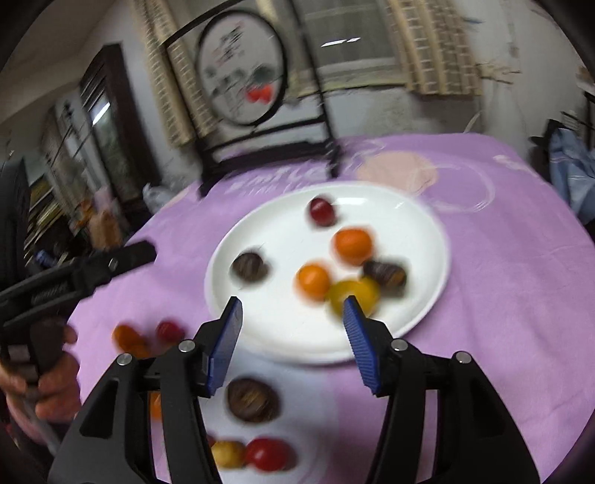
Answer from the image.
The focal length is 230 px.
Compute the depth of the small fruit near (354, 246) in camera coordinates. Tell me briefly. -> Approximately 20.9 cm.
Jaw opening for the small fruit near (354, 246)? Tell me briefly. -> Probably around 3.8 cm.
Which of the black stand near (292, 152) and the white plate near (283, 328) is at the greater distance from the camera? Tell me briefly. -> the black stand
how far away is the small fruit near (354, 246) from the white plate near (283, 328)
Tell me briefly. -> About 9.9 cm, straight-line.
